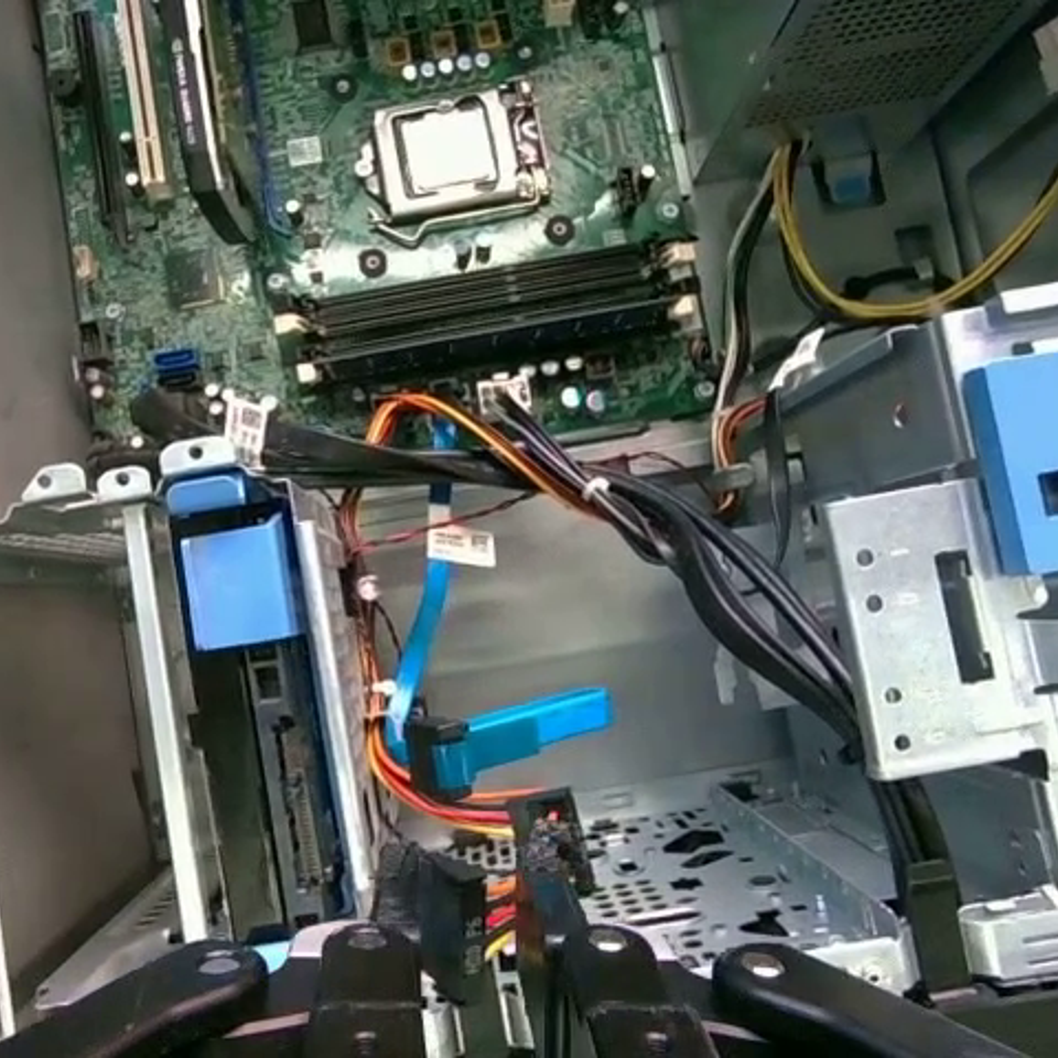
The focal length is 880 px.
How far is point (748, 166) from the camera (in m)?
0.34
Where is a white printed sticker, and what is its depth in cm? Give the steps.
Pixel: (459, 545)
Endpoints: (429, 540), (495, 549)
Span in pixels = sqrt((495 - 429)**2 + (549 - 540)**2) = 67 px
Physical span ~ 2.4 cm
Distance = focal length * physical span / span in pixels = 880 * 2.4 / 67 = 31.5 cm
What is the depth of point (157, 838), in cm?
34.0
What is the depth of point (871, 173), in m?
0.35
